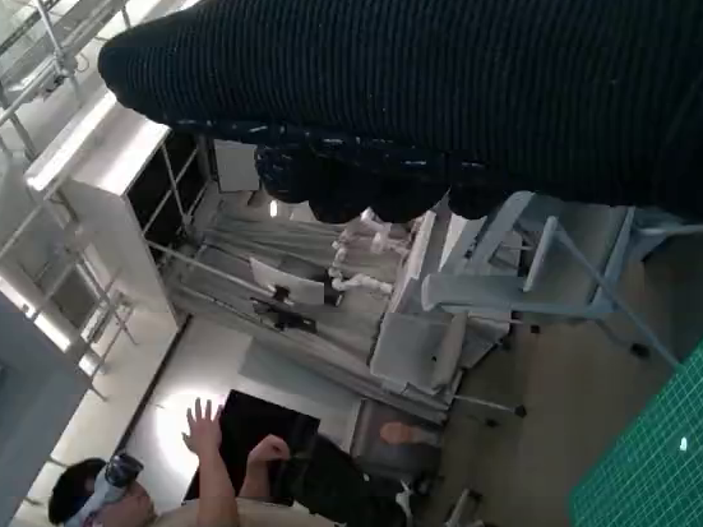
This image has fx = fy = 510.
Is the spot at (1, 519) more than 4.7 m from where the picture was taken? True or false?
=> false
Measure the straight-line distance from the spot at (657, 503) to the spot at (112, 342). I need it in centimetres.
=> 454.5 cm
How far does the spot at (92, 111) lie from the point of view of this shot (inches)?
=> 109.0 in
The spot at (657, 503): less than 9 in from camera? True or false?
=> false
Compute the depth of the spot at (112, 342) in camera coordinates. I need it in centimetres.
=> 430.9 cm
